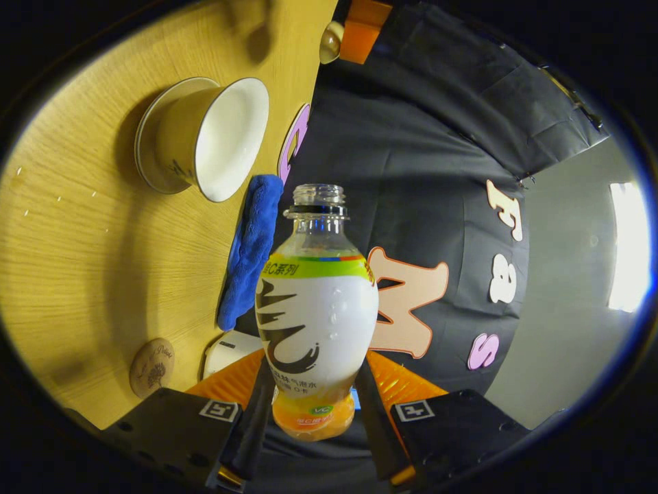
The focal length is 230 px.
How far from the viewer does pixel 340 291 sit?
84 mm

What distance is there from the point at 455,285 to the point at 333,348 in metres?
0.897

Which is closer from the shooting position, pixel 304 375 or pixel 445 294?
pixel 304 375

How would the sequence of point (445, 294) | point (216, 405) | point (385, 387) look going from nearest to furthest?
point (216, 405), point (385, 387), point (445, 294)

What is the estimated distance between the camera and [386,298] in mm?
738

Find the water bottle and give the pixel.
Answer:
[316,322]

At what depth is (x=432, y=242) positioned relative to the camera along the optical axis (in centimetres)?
82.5

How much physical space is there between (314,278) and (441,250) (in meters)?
0.873

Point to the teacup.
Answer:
(208, 137)

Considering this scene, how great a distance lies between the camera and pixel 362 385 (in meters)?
0.089

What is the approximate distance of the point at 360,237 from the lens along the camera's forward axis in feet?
2.632

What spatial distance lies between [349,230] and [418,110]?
30.58 inches

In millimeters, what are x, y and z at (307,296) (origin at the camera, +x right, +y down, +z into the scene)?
(-8, 21, 81)

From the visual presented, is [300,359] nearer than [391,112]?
Yes

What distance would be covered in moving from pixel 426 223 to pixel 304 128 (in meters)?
0.664

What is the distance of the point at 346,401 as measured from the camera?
10.5 cm

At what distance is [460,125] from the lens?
815 millimetres

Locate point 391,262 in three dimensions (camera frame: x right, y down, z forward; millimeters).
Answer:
(225, 62, 764)

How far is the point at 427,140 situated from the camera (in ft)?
2.909
